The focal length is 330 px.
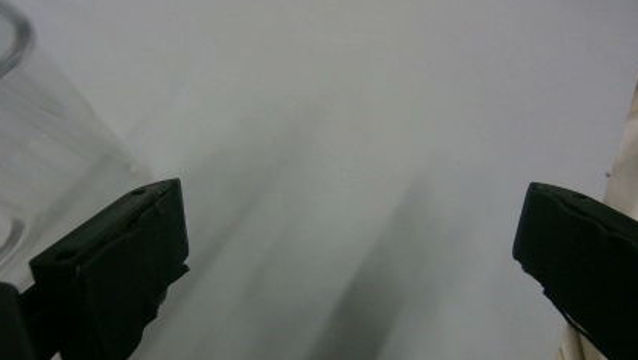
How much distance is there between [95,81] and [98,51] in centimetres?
1.8

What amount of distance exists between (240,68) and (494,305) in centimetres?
16.0

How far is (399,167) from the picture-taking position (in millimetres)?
158

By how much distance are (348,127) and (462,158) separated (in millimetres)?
58

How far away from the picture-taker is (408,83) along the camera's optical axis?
0.18 metres

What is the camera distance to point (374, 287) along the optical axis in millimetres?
136

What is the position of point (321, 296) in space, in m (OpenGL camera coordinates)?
(0.001, -0.046, -0.133)

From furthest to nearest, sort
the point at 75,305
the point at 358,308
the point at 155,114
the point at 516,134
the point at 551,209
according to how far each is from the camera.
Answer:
the point at 516,134 → the point at 155,114 → the point at 358,308 → the point at 551,209 → the point at 75,305

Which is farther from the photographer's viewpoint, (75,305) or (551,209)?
(551,209)

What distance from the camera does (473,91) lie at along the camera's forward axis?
0.593ft

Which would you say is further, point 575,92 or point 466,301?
point 575,92

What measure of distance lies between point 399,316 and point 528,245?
6.5 centimetres

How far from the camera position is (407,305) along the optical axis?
13.5 cm

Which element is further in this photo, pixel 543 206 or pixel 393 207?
pixel 393 207

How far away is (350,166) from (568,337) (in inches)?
4.64

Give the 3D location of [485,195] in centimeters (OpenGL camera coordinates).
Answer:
(7.9, -0.7, -15.8)

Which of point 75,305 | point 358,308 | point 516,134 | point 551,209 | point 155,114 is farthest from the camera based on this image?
point 516,134

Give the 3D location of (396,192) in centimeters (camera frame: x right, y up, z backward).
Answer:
(3.6, -0.6, -15.3)

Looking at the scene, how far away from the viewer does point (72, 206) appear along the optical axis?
5.25 inches

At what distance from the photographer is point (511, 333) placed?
13.6cm

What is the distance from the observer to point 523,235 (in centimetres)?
8.6

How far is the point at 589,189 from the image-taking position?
6.52 inches

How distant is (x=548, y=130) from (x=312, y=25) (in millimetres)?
140
